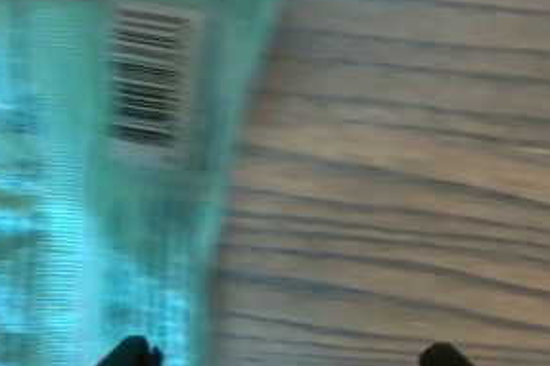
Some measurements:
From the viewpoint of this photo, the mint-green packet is 114 mm away.
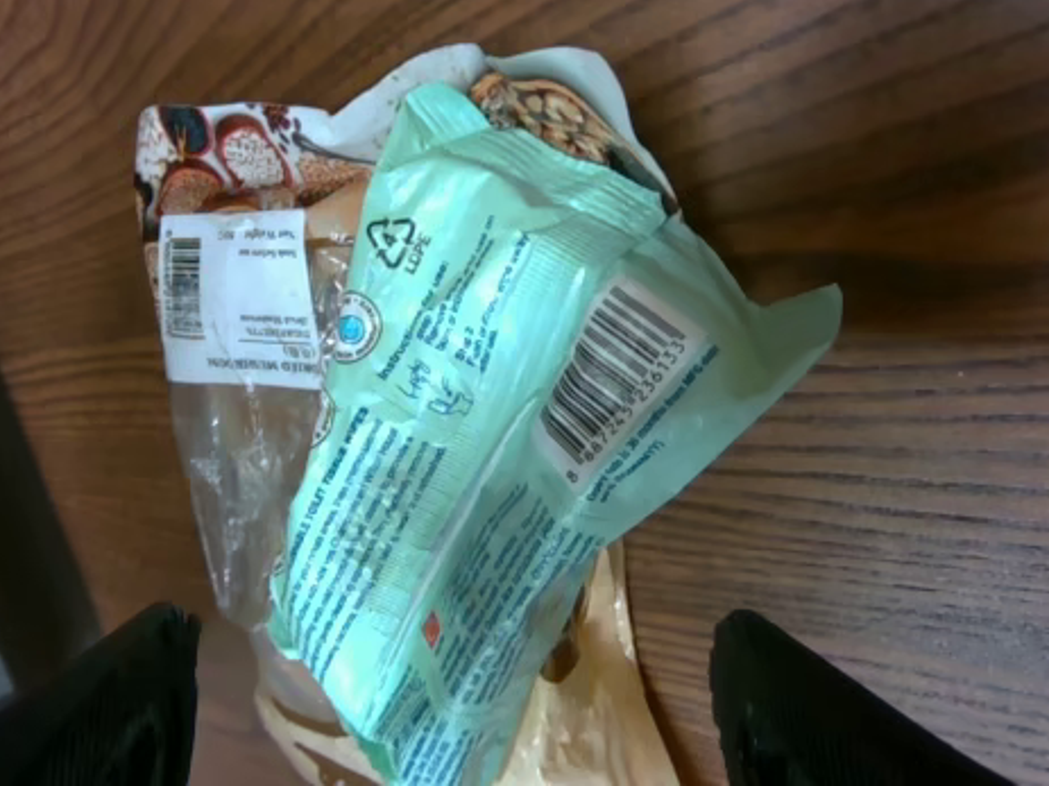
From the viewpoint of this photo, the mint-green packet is 113 mm away.
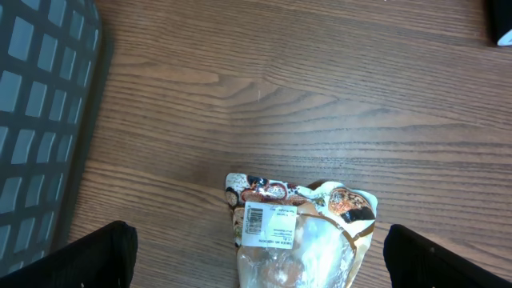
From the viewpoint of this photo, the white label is 242 mm away.
